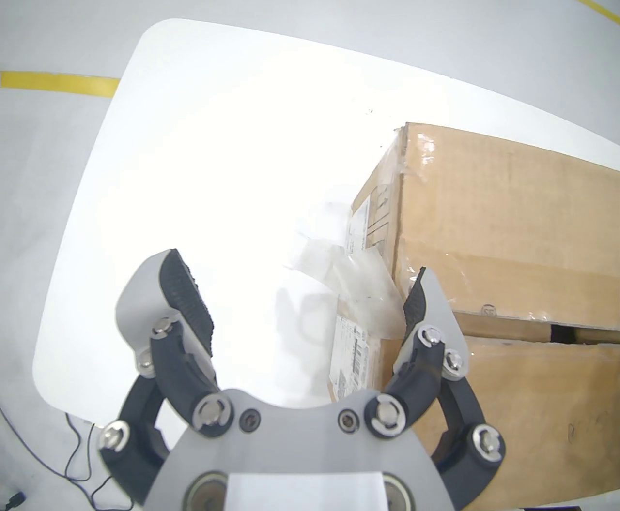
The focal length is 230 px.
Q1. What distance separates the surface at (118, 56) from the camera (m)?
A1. 0.935 m

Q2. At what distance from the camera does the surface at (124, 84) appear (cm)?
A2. 31.6 cm

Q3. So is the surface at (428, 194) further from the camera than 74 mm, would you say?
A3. Yes

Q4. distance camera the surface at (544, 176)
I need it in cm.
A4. 14.6 cm

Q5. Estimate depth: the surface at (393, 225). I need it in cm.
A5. 14.3 cm

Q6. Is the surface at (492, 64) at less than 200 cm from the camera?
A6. Yes

